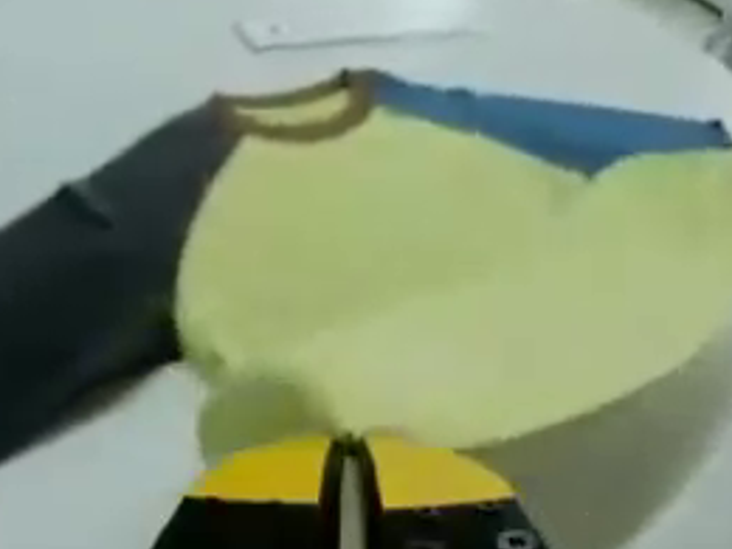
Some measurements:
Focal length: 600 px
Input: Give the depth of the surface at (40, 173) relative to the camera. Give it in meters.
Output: approximately 0.344 metres
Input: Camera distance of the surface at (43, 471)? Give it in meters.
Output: approximately 0.227 metres
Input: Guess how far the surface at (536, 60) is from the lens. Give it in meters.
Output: approximately 0.612 metres
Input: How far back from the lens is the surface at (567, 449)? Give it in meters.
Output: approximately 0.280 metres
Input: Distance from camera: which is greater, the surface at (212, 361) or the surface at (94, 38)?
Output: the surface at (94, 38)
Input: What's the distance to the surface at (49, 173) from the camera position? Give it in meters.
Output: approximately 0.346 metres
